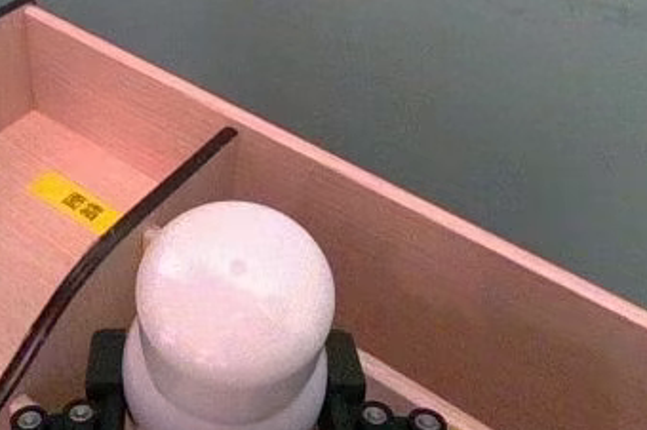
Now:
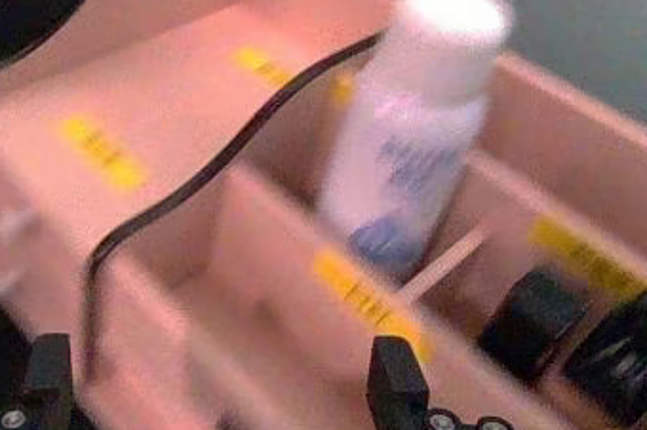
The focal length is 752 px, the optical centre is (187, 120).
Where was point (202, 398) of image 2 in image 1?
out of view
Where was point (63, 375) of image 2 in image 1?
on the gripper
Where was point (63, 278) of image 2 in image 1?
out of view
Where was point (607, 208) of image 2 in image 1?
[507, 345]
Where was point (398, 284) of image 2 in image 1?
out of view
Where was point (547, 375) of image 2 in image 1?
out of view
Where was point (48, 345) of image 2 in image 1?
on the gripper
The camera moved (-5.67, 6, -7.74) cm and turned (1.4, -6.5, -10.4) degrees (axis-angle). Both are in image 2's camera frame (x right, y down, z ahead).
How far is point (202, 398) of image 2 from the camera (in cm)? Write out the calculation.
In image 1: out of view, so can't triangulate
Estimated depth ~ 24.8 cm
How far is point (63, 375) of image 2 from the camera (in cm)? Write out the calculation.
In image 1: it moves with the camera, so can't triangulate
Estimated depth ~ 14.7 cm
